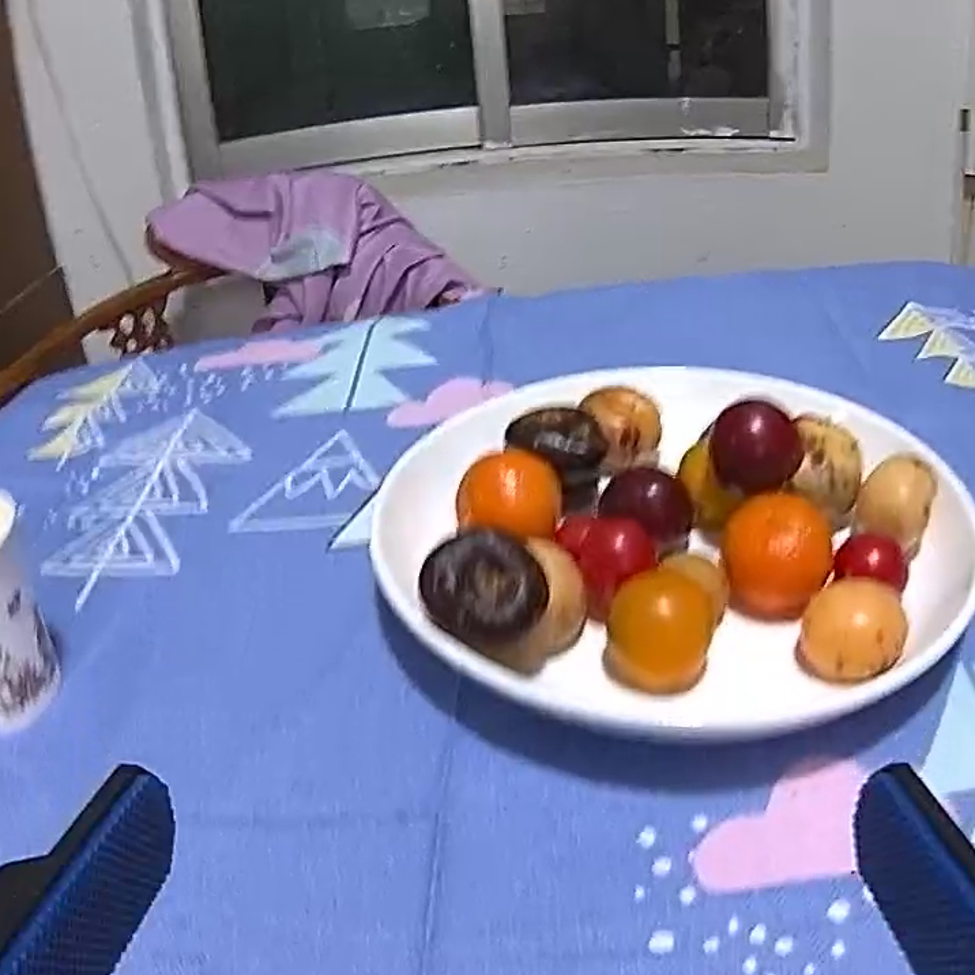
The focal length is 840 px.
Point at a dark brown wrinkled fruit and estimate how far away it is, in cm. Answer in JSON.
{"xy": [482, 587], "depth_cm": 27.6}
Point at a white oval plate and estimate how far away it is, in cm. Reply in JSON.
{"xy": [414, 496], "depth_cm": 37.1}
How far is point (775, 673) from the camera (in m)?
0.29
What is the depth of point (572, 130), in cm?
136.7
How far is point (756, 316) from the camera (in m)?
0.57
